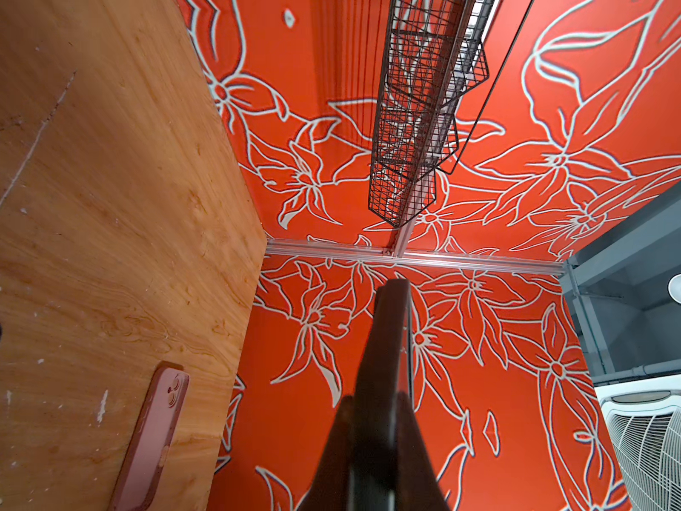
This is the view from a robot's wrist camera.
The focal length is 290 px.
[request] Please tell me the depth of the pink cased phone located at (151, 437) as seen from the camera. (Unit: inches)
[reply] 15.5 in.
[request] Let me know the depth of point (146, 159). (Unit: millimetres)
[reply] 348 mm.
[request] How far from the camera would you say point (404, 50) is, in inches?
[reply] 15.9 in.
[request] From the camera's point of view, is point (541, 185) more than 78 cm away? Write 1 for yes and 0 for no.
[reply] 0
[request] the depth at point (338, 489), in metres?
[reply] 0.062 m.
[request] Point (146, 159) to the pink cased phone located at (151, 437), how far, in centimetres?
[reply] 32.2 cm.
